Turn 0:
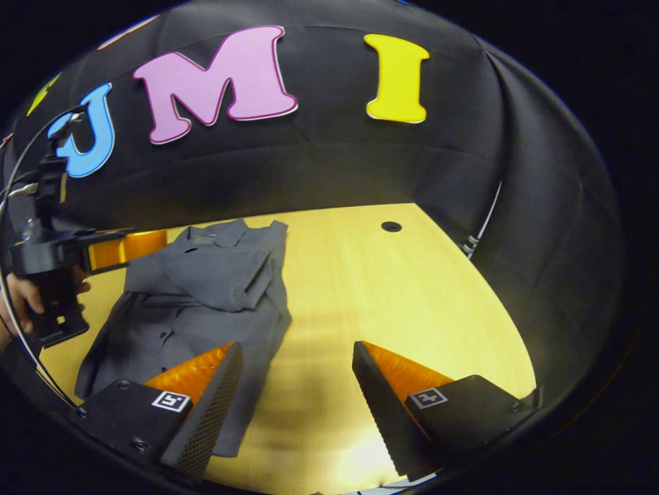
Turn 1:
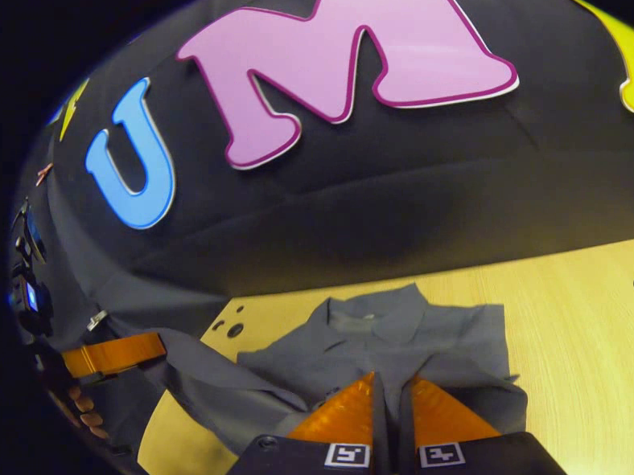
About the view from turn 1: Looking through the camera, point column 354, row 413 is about nine centimetres away.
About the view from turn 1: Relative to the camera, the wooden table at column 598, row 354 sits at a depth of thirteen centimetres.
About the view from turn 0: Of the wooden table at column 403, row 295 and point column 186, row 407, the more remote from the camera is the wooden table at column 403, row 295.
